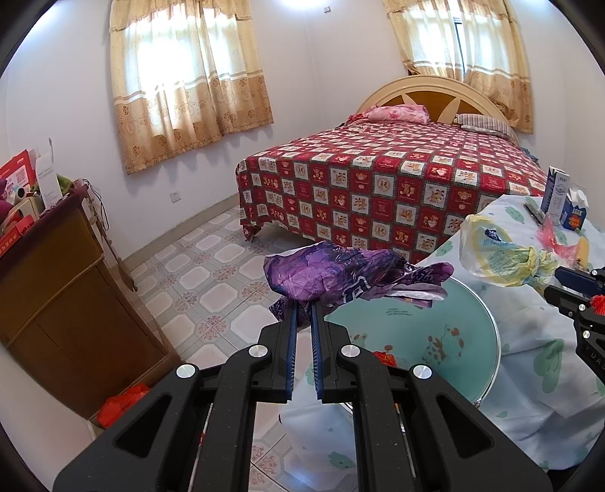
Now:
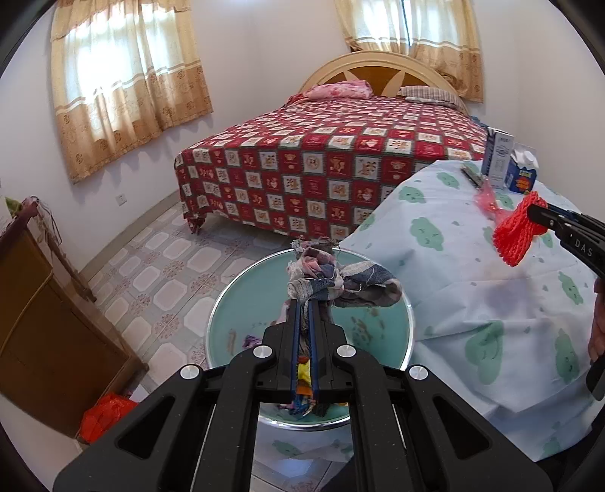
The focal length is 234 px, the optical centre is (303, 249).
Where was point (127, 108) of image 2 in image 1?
[188, 108]
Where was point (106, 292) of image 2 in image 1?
[149, 284]
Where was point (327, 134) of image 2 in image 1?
[398, 159]
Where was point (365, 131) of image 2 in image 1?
[434, 159]
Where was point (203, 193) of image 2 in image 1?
[265, 202]
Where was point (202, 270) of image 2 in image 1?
[255, 277]
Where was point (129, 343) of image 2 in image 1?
[169, 338]
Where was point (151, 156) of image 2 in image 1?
[209, 159]
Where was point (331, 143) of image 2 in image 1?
[403, 167]
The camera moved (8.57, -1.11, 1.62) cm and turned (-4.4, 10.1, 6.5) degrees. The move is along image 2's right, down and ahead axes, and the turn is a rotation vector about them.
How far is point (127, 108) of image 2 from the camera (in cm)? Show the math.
Match in image 1: (188, 108)
Lens distortion: too large to triangulate
Estimated depth ≈ 119.8 cm
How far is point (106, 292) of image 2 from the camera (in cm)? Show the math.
Match in image 1: (149, 284)
Lens distortion: too large to triangulate
Estimated depth ≈ 117.0 cm
